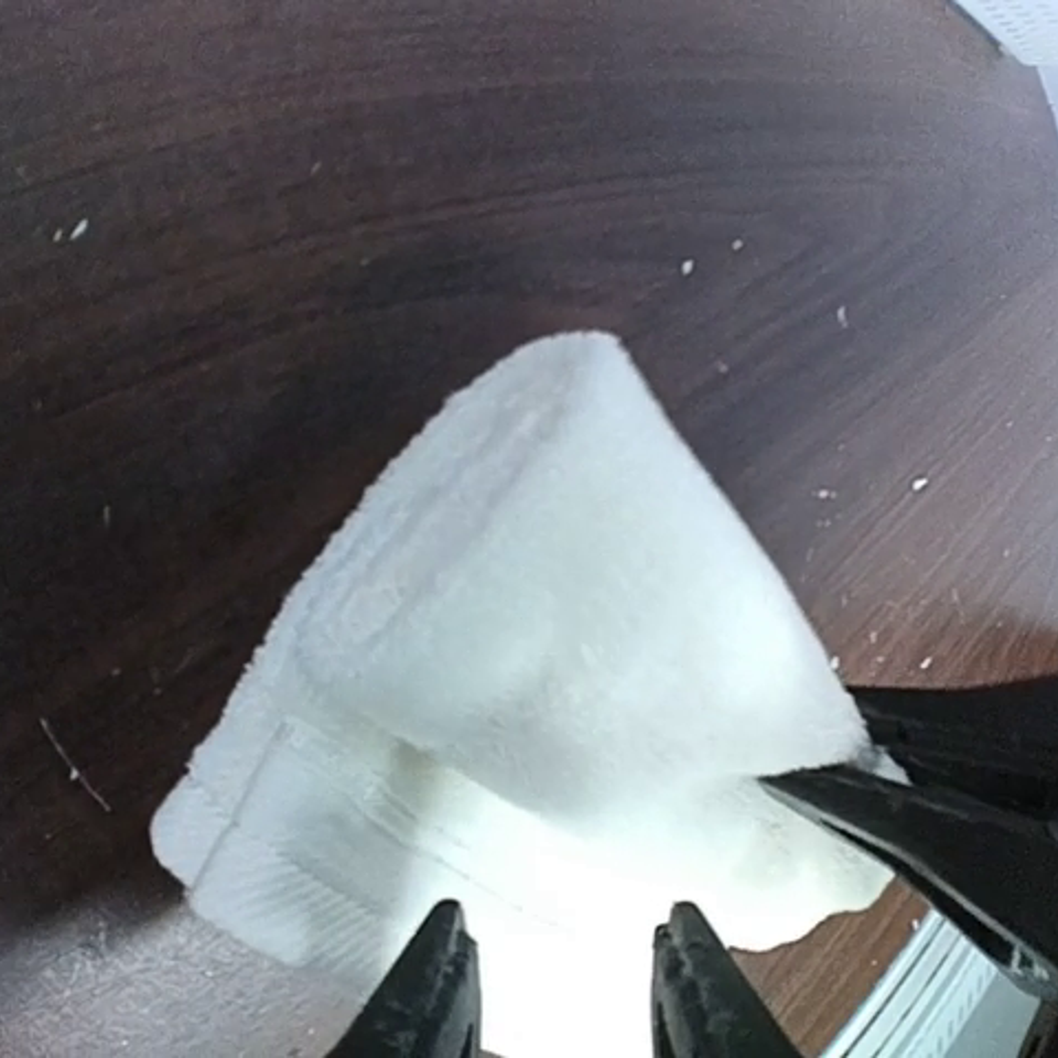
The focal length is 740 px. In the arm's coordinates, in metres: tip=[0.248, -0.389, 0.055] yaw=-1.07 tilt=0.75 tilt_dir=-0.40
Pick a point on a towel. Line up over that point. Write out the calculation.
Towel: at (523, 693)
Spot straight below the gripper: (456, 862)
Error right in the image ≈ 0.001 m
Error up in the image ≈ 0.033 m
Image right, in the arm's axes = (cos(yaw), sin(yaw)) = (cos(-1.07), sin(-1.07)) = (0.480, -0.877)
Image up, in the arm's axes = (-sin(yaw), cos(yaw)) = (0.877, 0.480)
Move = error right × image right + error up × image up = 0.001 × (0.480, -0.877) + 0.033 × (0.877, 0.480) = (0.029, 0.015) m
New position = tip + move = (0.248, -0.389) + (0.029, 0.015) = (0.277, -0.374) m
Distance to move = √(0.029² + 0.015²) = 0.033 m
Lined up before the move (within 0.02 m)? 0.033 ≥ 0.02, so no
